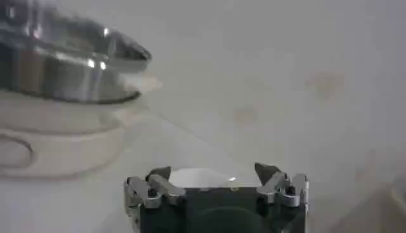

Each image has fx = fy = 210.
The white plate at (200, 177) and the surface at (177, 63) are 35 cm apart.
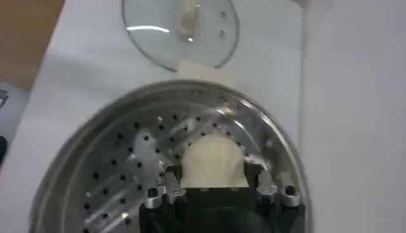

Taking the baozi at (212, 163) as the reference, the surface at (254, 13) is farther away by 37 cm.
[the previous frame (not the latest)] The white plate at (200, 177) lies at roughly 50 cm from the camera.
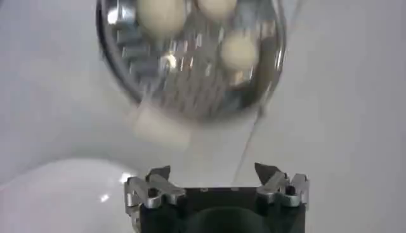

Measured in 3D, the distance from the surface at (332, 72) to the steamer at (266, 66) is 24 cm.
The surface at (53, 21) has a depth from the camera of 38 cm.
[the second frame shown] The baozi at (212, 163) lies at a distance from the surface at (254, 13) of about 52 cm.
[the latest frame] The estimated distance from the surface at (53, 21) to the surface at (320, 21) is 67 cm.
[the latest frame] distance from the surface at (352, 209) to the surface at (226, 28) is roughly 38 cm
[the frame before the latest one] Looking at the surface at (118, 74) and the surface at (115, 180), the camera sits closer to the surface at (115, 180).
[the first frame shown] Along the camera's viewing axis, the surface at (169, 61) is 65 cm out.
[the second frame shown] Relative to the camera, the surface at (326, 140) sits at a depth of 48 cm.
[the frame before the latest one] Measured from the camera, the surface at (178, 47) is 48 cm away.
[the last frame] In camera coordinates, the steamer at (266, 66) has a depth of 37 cm.
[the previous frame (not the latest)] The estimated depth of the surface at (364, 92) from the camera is 42 cm.
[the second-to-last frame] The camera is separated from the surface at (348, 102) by 45 cm.
